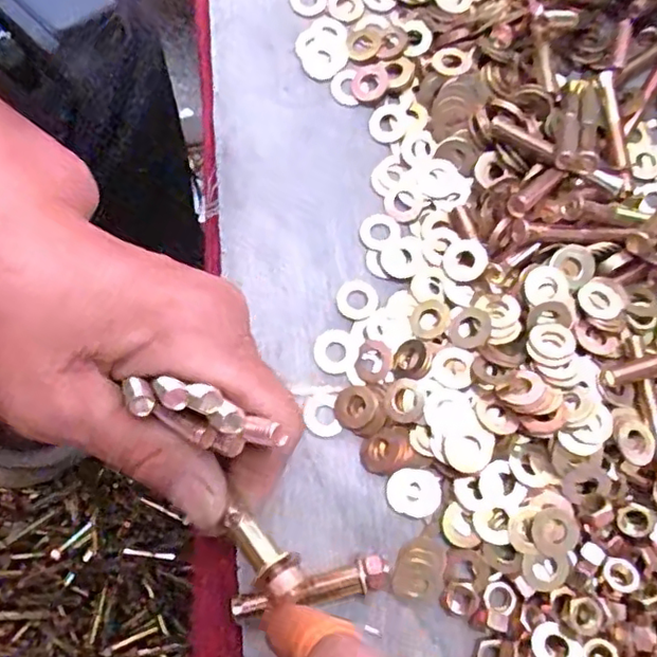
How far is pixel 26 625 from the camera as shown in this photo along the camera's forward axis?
22.13 inches

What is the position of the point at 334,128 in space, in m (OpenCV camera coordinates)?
(0.003, -0.087, 0.285)

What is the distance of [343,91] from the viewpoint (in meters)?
0.289

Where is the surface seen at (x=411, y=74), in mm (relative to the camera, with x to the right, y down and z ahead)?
(36, -110, 285)

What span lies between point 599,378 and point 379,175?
12.2 cm

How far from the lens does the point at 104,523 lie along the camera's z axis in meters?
0.593

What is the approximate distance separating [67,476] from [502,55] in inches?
20.62

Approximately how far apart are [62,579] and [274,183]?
464 millimetres

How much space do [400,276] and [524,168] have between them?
0.066 meters

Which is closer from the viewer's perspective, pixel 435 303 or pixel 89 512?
pixel 435 303

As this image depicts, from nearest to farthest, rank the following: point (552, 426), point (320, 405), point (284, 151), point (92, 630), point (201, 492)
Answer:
point (201, 492)
point (552, 426)
point (320, 405)
point (284, 151)
point (92, 630)

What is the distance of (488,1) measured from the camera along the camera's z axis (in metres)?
0.292

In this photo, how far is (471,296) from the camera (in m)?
0.252

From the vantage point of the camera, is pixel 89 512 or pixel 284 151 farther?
pixel 89 512

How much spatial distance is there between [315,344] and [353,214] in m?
0.059

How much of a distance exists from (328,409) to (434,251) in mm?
77

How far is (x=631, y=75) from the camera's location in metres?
0.290

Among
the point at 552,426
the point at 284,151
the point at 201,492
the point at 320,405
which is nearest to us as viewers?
the point at 201,492

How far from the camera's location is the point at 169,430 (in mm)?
191

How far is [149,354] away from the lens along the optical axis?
178mm

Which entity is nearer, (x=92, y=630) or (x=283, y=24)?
(x=283, y=24)

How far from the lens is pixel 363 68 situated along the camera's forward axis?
0.944 ft

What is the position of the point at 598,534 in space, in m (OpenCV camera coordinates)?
(0.096, 0.074, 0.228)
